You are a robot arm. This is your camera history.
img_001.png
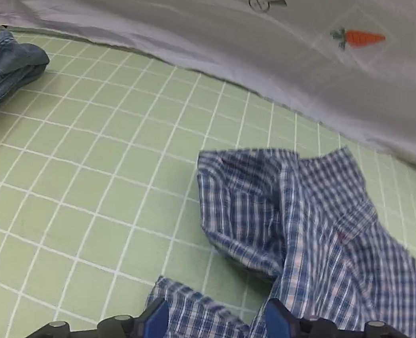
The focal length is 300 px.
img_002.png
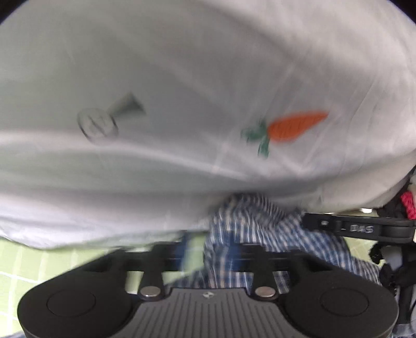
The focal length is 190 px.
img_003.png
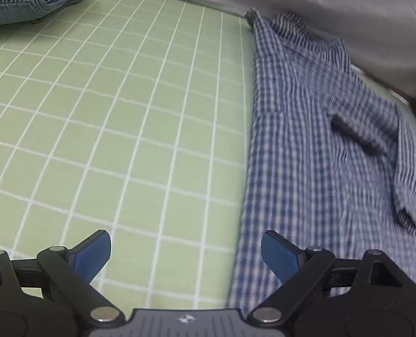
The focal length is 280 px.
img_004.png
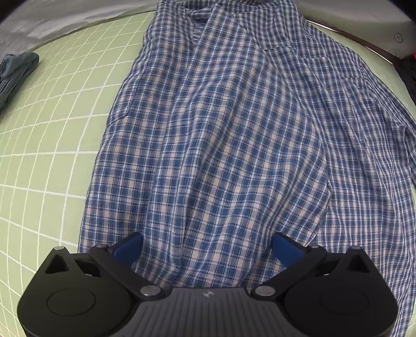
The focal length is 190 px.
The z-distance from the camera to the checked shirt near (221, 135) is 17.0 cm.
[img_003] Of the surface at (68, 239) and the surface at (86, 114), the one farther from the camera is the surface at (86, 114).
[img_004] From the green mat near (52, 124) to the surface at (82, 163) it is 10.0 cm.
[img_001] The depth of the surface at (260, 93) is 44.3 cm.
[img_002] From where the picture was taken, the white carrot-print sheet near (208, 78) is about 11.4 cm away.
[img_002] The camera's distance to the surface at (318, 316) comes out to 4.2 cm.
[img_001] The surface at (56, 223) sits 24.9 cm from the camera.
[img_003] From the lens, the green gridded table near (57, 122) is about 24.8 cm away.
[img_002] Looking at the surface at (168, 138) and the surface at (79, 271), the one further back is the surface at (168, 138).
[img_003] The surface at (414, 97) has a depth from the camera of 63.9 cm.
